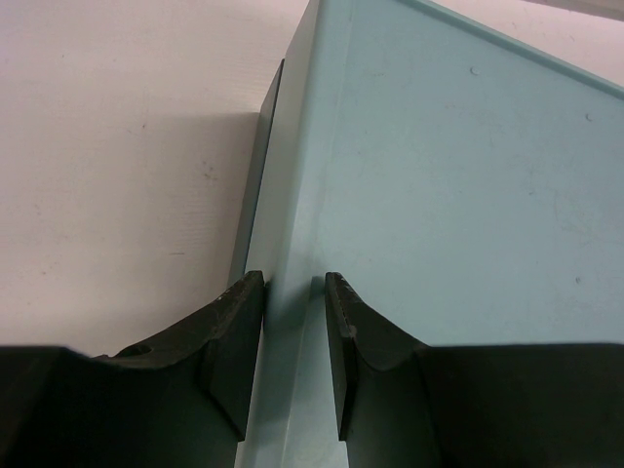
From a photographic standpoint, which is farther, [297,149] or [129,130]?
[129,130]

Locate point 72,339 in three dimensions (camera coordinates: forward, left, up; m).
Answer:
(0.265, 0.170, -0.070)

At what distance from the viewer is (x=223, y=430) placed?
0.086m

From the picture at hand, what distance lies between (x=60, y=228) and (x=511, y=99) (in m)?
0.301

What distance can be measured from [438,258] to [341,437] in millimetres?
94

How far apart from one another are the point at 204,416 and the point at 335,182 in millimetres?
108

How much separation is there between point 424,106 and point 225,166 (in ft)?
0.603

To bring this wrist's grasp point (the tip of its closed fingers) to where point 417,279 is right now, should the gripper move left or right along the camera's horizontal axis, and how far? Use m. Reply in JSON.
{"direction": "right", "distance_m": 0.051}

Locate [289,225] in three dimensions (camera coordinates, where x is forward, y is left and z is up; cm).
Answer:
(14.6, 1.0, 0.5)

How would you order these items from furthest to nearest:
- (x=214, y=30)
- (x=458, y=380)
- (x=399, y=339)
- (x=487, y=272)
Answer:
(x=214, y=30) > (x=487, y=272) > (x=399, y=339) > (x=458, y=380)

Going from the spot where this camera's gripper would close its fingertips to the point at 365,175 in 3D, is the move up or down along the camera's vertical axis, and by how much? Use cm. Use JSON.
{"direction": "up", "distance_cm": 4.4}

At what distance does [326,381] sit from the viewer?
0.149 metres

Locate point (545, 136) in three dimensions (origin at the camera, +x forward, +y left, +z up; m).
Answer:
(0.204, -0.125, 0.056)

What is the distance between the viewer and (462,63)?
18.9 centimetres

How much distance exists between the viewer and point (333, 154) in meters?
0.159

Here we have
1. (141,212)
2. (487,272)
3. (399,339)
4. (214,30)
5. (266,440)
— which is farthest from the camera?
(214,30)

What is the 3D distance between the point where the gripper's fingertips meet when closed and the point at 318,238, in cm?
1.9

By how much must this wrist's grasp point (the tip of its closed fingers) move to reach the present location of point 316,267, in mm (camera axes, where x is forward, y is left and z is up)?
(2, -7, 5)

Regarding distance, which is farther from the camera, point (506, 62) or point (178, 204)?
point (178, 204)

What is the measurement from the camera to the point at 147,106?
29.9cm

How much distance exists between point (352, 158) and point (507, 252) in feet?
0.301

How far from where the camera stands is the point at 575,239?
0.673 feet

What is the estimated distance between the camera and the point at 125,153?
0.290 meters

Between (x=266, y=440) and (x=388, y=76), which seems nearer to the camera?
(x=266, y=440)

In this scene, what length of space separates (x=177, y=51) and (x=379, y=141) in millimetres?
231

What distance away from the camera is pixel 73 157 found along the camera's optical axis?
27.9 cm

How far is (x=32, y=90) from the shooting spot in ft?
0.903
